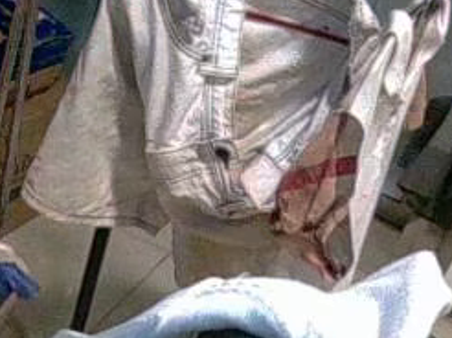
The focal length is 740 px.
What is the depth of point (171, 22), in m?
0.814
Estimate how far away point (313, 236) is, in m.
0.789
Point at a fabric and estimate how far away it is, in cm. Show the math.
Pixel: (193, 103)
Endpoints: (89, 39), (387, 166)
Size in the image = √((387 - 89)² + (166 - 39)²) = 324 px
Real size ≈ 36.7 cm
Distance from the camera = focal length · real size / size in the image = 740 · 36.7 / 324 = 83.8 cm
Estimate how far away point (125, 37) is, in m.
0.832
